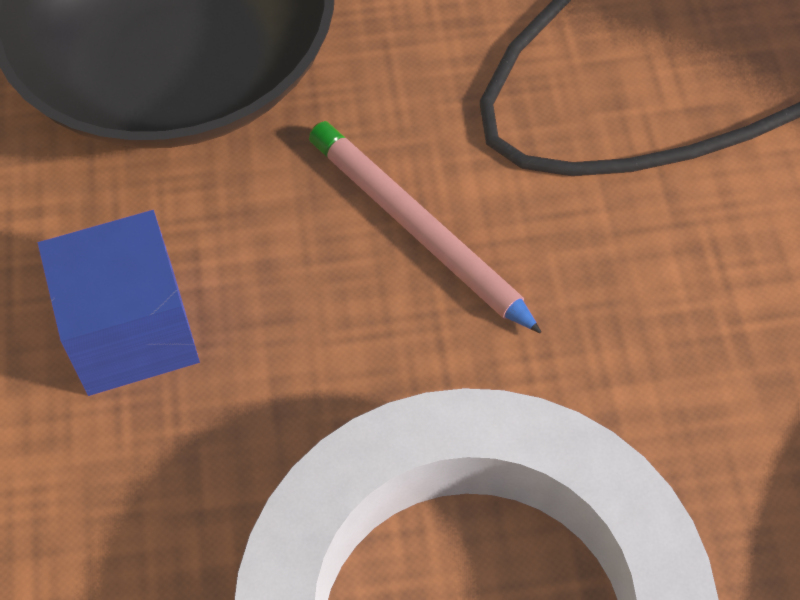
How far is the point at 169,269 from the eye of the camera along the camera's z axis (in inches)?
14.15

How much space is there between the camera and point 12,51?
1.344 feet

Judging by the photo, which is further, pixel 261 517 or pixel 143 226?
pixel 143 226

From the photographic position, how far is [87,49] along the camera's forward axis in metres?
0.43

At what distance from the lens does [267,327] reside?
387mm

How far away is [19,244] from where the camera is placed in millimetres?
403

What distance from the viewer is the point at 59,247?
0.36 m

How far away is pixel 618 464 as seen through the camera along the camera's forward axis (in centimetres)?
33.7

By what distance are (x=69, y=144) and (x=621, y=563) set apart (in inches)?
8.35

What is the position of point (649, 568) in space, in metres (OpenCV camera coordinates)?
(0.059, 0.064, 0.324)

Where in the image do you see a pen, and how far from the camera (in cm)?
[422, 225], 39.3 cm

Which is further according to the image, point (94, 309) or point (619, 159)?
point (619, 159)

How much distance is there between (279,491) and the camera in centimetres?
33.6

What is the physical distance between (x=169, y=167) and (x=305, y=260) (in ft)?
0.18

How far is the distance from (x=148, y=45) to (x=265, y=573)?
189mm

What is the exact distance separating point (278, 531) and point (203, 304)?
0.282 feet

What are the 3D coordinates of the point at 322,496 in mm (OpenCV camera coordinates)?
(-19, 48, 335)

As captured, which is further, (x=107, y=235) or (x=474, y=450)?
(x=107, y=235)
